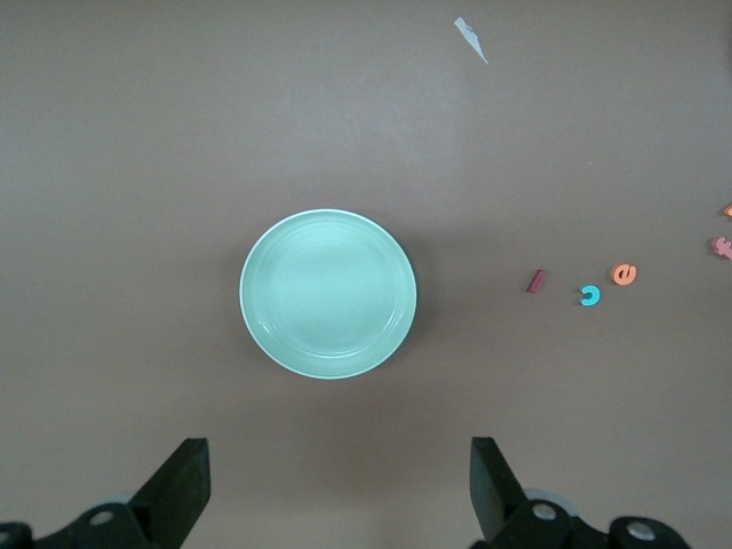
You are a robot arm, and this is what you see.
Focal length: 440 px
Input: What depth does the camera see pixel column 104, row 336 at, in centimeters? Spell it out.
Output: Fifty-three centimetres
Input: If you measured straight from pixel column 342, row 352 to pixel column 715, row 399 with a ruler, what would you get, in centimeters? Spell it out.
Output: Forty-eight centimetres
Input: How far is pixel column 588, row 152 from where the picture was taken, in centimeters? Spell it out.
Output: Forty-nine centimetres
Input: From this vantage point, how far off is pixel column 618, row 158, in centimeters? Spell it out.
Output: Forty-nine centimetres
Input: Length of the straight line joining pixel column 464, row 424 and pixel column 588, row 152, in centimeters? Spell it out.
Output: Thirty-five centimetres
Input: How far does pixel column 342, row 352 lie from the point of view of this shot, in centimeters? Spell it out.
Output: Fifty-three centimetres
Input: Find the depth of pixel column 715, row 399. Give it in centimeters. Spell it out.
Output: Fifty-six centimetres
